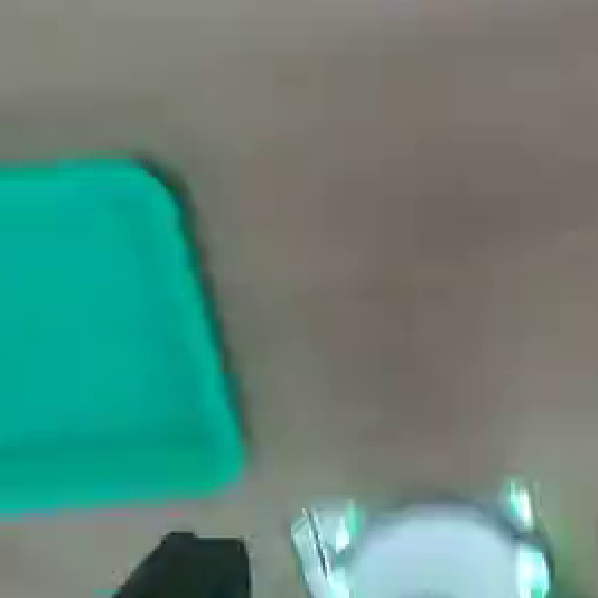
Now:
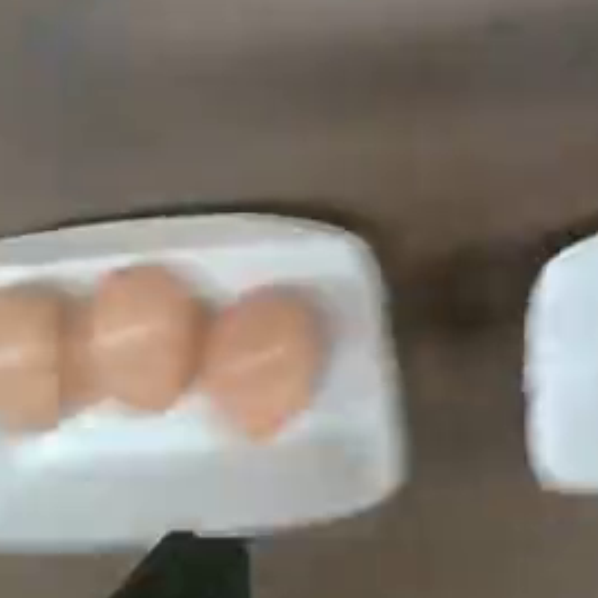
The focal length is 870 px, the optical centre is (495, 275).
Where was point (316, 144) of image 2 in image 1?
out of view
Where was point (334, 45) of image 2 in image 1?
out of view
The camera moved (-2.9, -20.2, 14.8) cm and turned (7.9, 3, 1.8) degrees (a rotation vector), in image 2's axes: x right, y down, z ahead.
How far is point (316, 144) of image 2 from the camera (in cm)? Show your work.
Match in image 1: out of view, so can't triangulate
Depth by eye ≈ 32.0 cm
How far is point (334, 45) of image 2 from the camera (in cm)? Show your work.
Match in image 1: out of view, so can't triangulate
Depth by eye ≈ 30.9 cm
